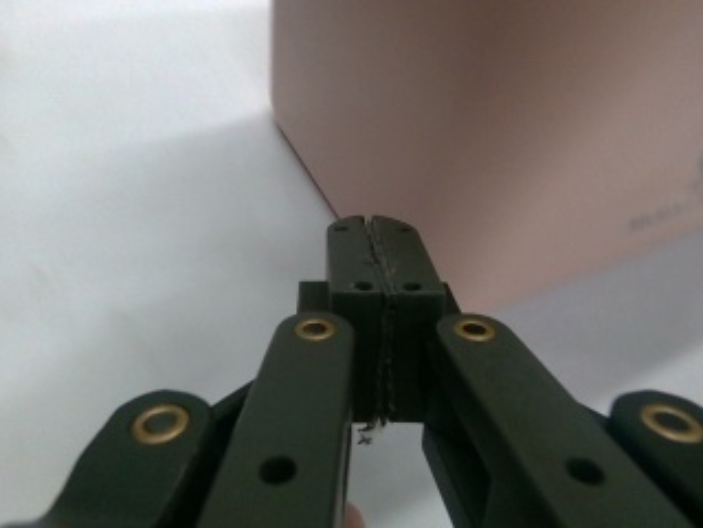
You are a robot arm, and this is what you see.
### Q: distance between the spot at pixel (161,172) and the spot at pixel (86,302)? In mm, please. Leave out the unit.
67

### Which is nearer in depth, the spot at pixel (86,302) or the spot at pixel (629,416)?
spot at pixel (629,416)

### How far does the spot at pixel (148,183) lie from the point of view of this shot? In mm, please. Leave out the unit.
195

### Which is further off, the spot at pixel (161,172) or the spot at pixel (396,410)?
spot at pixel (161,172)

